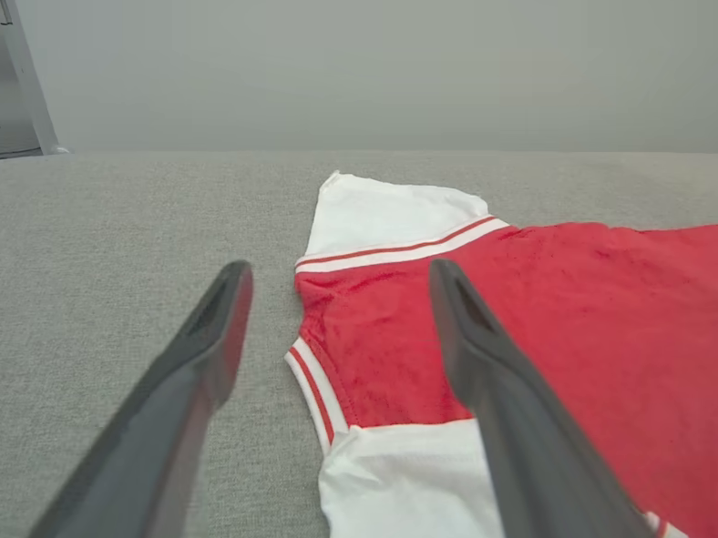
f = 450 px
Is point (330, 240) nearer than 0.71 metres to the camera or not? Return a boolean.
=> true
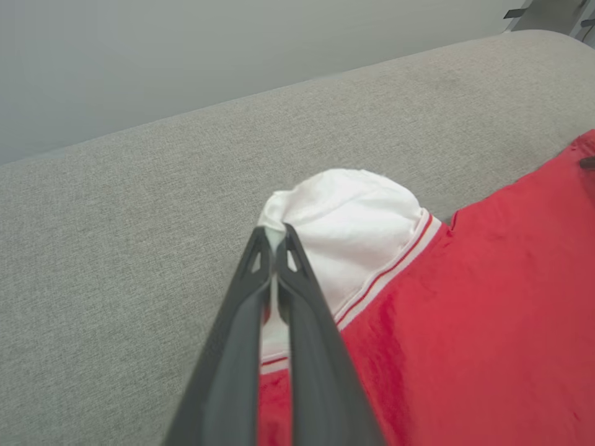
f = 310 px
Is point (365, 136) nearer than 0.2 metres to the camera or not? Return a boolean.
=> false
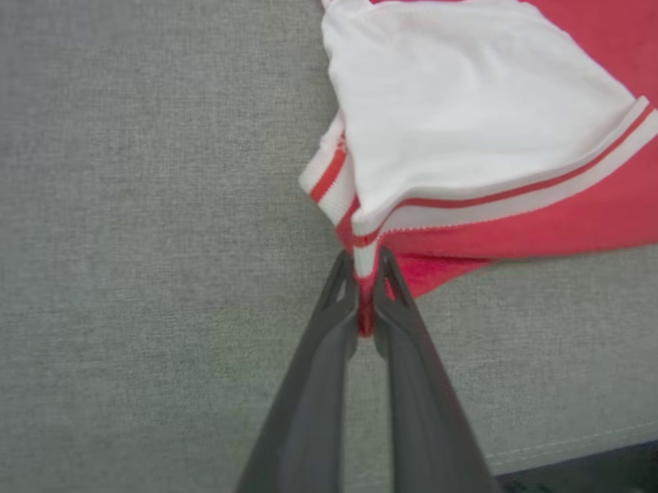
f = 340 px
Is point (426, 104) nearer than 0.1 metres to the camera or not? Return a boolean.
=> false
